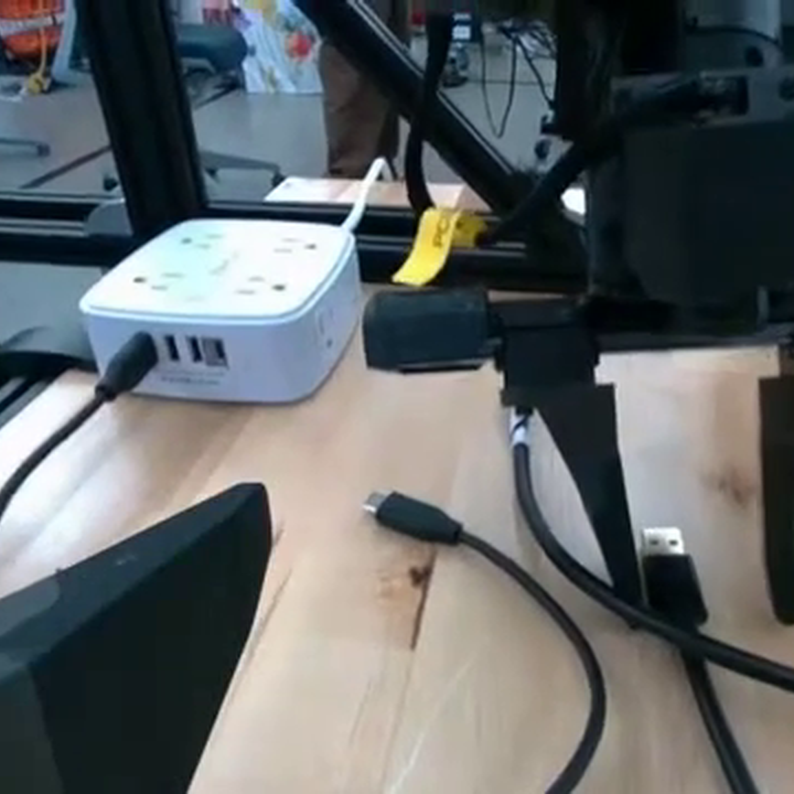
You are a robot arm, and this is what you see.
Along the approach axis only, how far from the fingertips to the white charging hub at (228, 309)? 7.1 in.
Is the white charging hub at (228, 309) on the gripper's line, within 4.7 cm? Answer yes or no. No.
